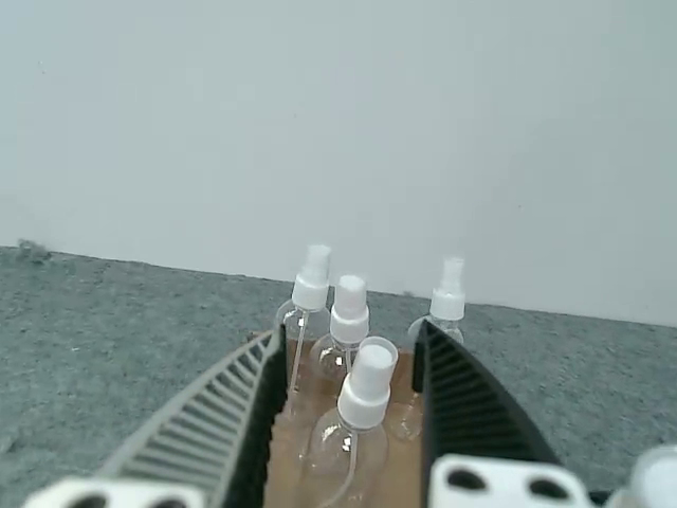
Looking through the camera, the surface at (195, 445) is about 0.085 meters away.
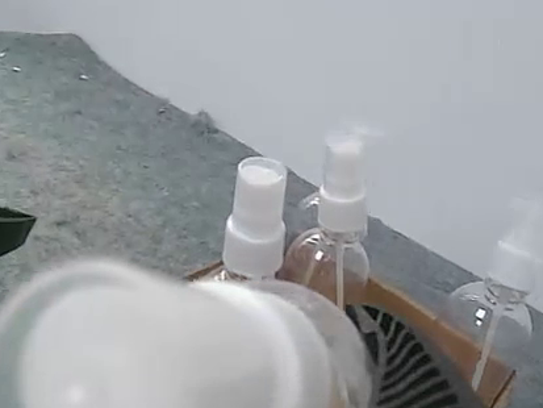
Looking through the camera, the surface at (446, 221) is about 0.574 meters away.
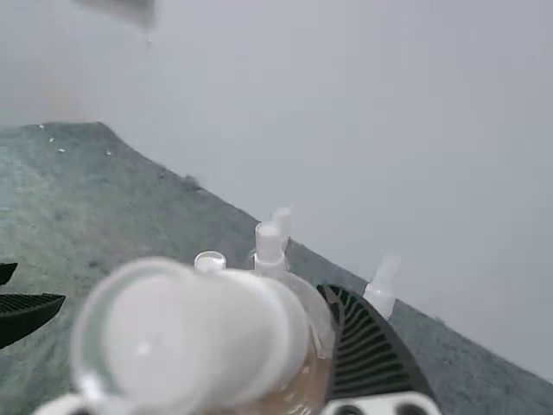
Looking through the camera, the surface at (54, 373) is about 0.328 meters away.
